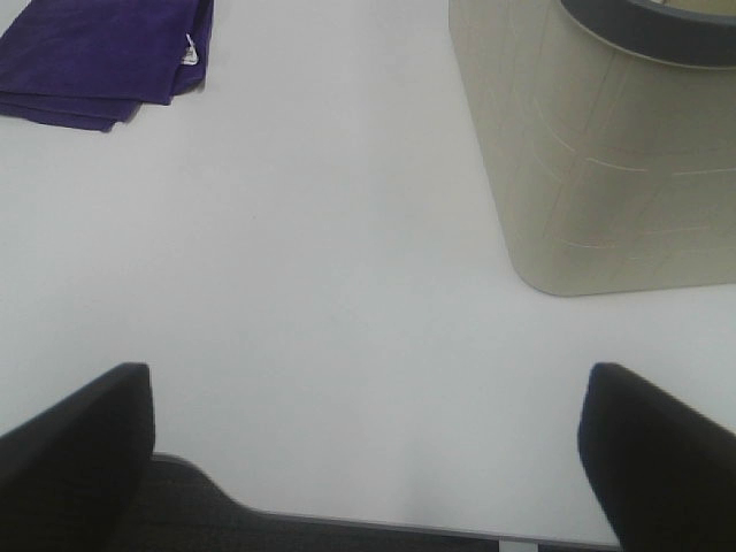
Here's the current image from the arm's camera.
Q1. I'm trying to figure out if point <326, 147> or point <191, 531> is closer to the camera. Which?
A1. point <191, 531>

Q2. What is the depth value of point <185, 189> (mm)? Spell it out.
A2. four hundred thirty-six millimetres

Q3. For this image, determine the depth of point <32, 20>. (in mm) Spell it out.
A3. five hundred forty-nine millimetres

